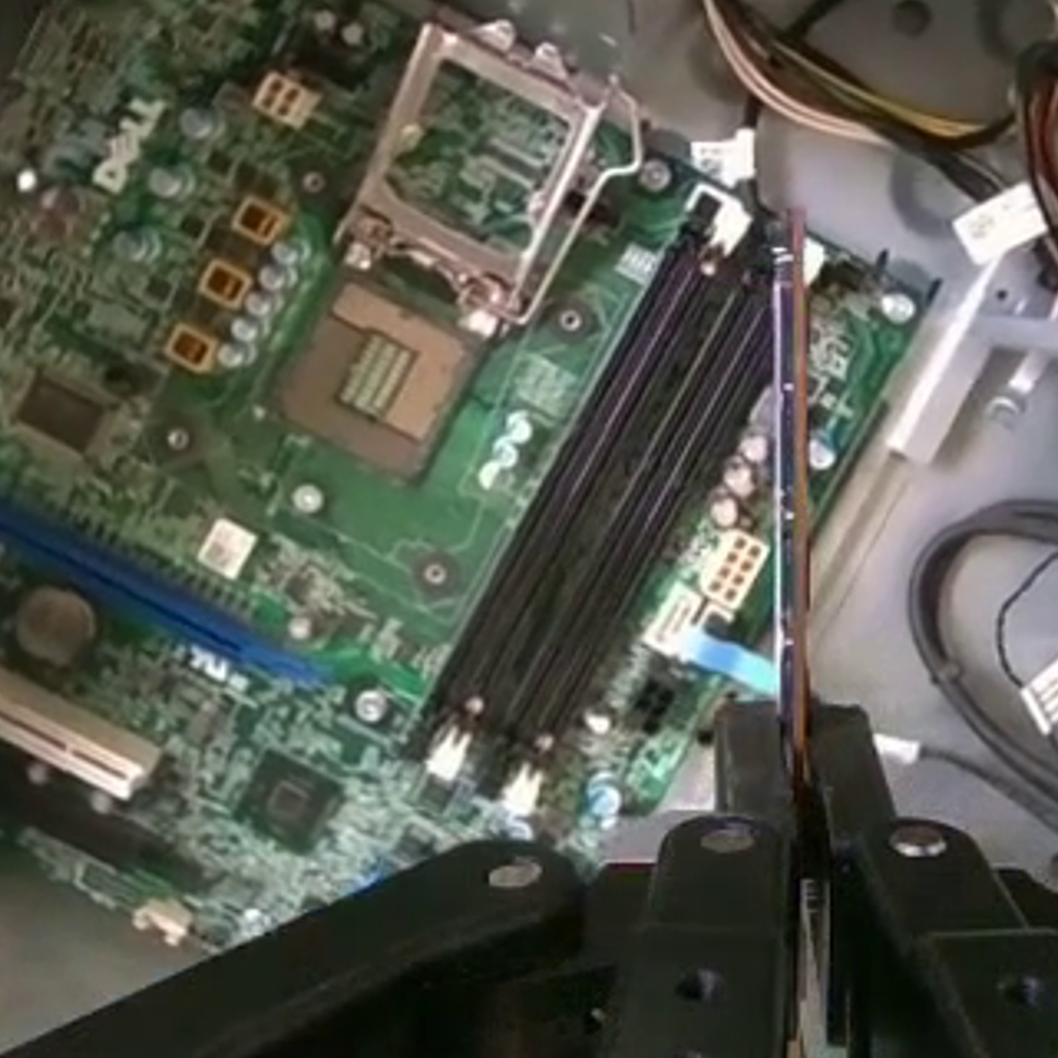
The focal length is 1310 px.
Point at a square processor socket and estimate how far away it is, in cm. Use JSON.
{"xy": [375, 385], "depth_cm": 33.7}
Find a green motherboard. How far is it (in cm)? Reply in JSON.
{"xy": [153, 362], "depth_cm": 33.5}
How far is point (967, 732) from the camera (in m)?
0.357
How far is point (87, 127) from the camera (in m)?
0.332
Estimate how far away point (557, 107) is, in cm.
31.7
